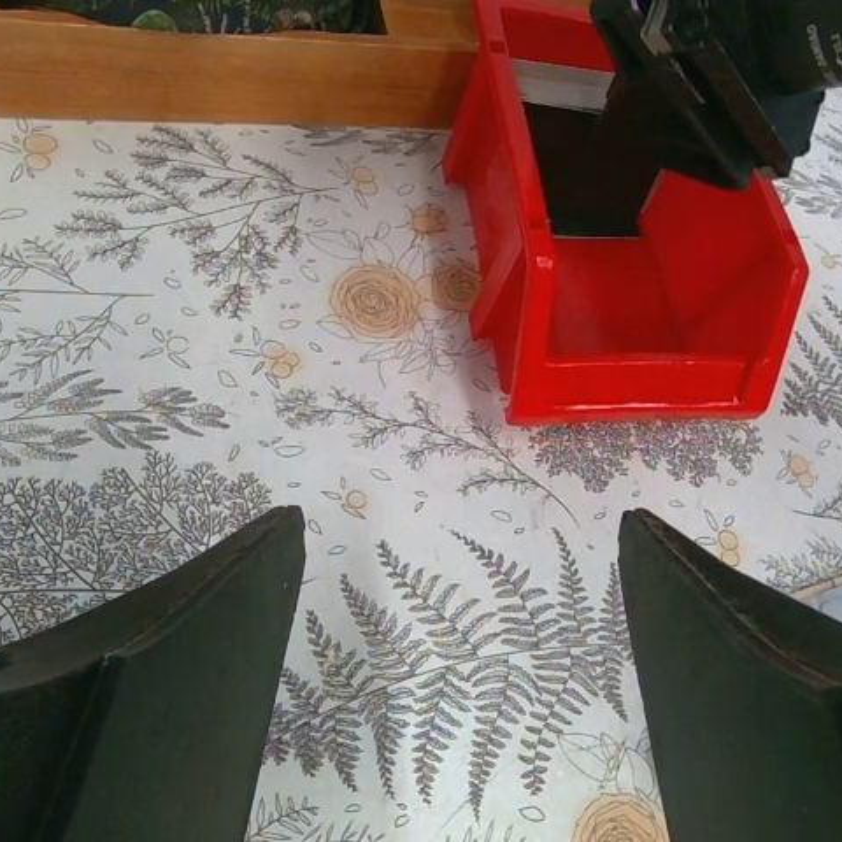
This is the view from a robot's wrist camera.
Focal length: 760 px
Need depth of the red bin @ 637,325 from the camera. Report lengths in inches. Format: JSON

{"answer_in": 14.4}

The red bin @ 637,325, left of the hand or right of it? Format: JSON

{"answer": "right"}

